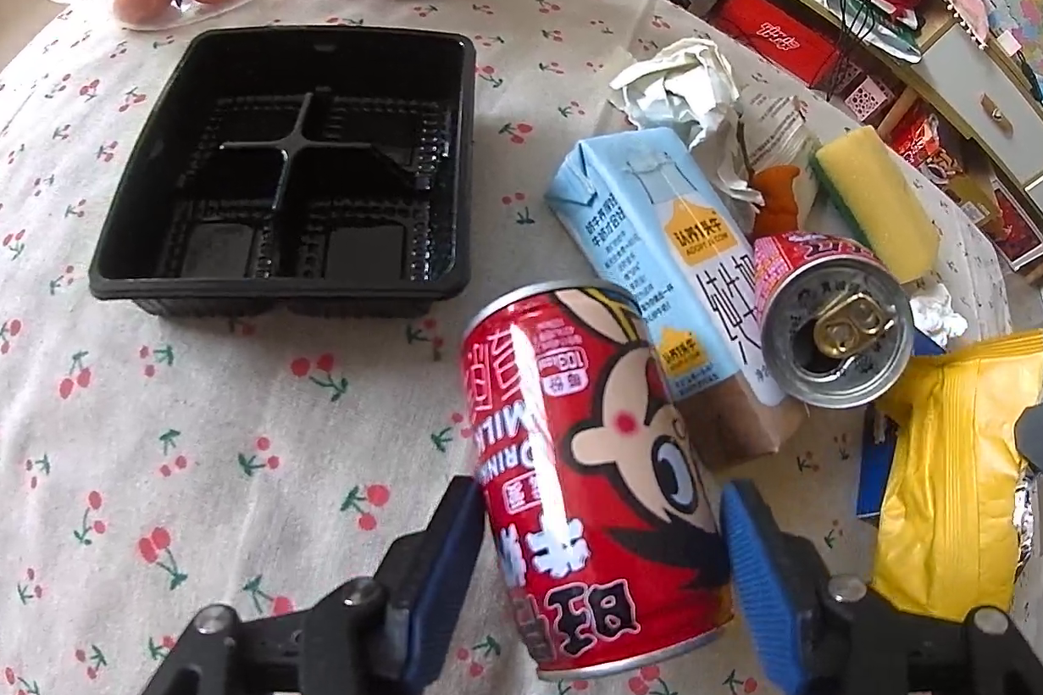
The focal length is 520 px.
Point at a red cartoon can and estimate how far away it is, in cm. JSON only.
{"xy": [589, 480], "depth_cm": 9.9}
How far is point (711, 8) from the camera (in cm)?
91.2
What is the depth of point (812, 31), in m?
0.888
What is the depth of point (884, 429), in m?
0.204
